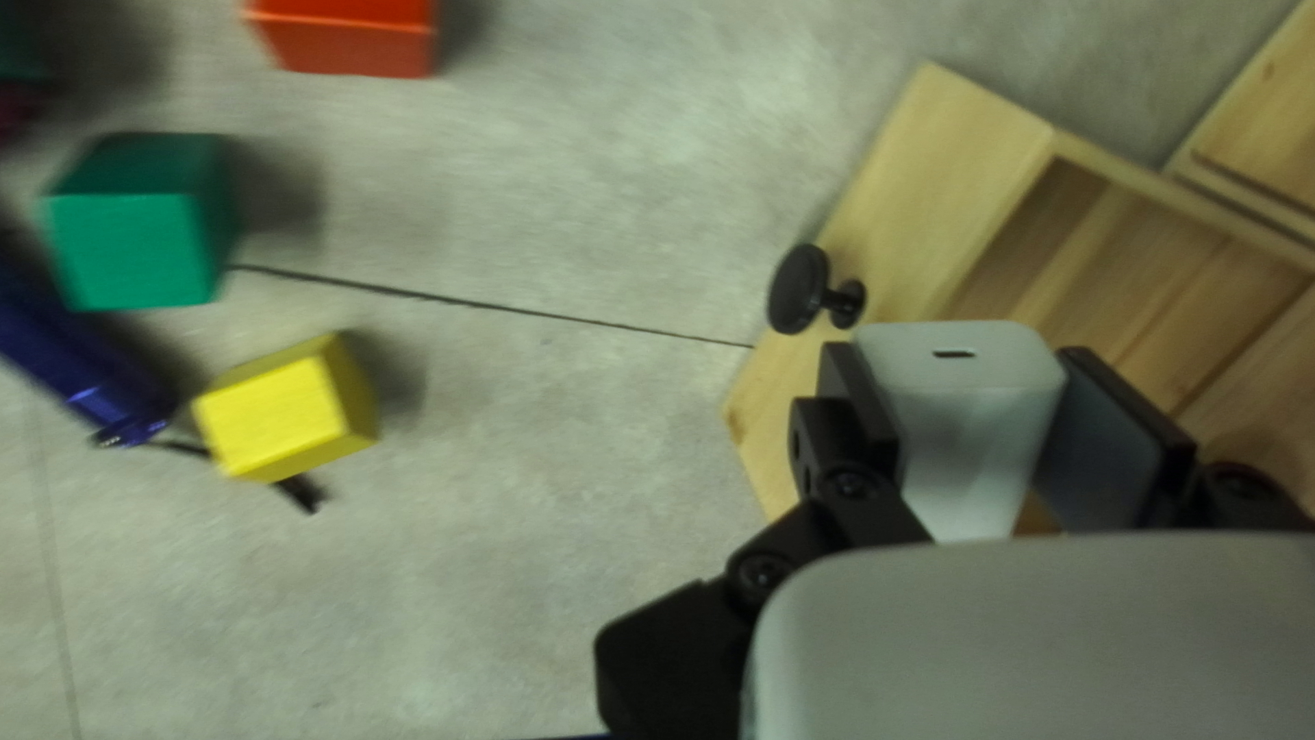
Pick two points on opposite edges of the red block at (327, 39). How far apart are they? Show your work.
Actual size ≈ 3.9 cm
Endpoints: (265, 39), (435, 39)
Apparent size = 435 - 265 = 170 px
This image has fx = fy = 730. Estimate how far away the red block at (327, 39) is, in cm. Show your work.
Depth = focal length · actual size / apparent size = 730 · 3.9 / 170 = 16.7 cm
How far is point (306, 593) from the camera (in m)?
0.327
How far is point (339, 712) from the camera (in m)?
0.386
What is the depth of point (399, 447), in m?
0.291
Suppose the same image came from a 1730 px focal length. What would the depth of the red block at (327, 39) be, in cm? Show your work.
Depth = focal length · actual size / apparent size = 1730 · 3.9 / 170 = 39.7 cm
